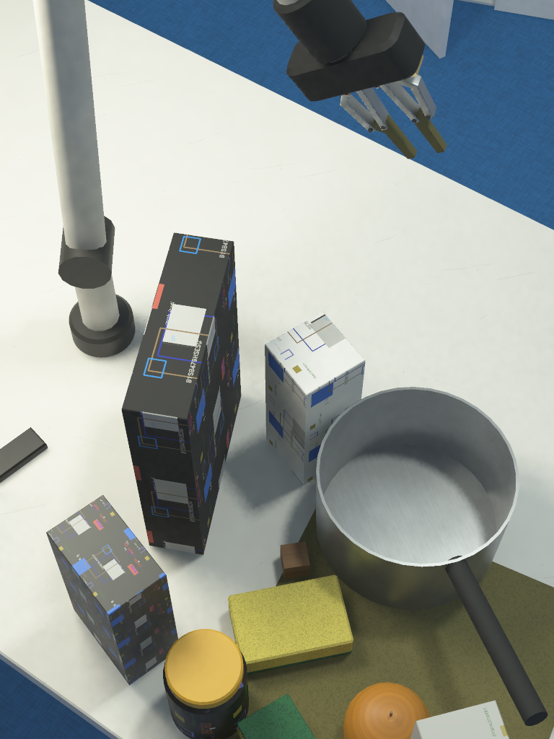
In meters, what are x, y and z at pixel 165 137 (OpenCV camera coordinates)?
(-0.146, -0.303, 1.630)

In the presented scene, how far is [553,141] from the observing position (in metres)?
2.543

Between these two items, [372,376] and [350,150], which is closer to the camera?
[372,376]

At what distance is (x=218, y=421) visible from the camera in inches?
49.94

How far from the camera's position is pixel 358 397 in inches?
50.03

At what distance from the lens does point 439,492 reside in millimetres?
1343

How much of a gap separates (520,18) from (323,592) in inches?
73.12

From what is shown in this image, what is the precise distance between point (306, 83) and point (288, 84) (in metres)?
1.533

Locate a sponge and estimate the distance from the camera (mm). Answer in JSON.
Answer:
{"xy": [291, 624], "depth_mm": 1231}

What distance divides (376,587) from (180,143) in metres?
0.676

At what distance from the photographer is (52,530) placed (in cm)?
112.2

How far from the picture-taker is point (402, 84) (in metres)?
1.124

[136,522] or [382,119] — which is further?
[136,522]

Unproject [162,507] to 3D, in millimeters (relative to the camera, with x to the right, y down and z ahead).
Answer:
(-113, 136, 1231)

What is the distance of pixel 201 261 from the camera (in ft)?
3.826

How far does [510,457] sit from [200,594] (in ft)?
1.134

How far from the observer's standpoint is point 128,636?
1142mm

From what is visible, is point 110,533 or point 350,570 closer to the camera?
point 110,533
